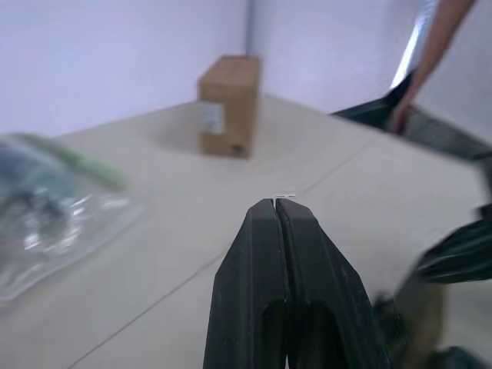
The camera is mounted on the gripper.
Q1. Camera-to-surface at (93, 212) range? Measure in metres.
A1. 0.339

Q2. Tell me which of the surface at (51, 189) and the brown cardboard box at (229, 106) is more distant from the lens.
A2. brown cardboard box at (229, 106)

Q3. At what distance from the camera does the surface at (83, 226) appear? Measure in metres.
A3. 0.323

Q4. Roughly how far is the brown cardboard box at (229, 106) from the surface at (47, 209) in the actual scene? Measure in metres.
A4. 0.268

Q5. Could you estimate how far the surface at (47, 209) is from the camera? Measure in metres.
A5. 0.313

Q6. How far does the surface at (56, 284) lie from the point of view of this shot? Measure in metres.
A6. 0.279

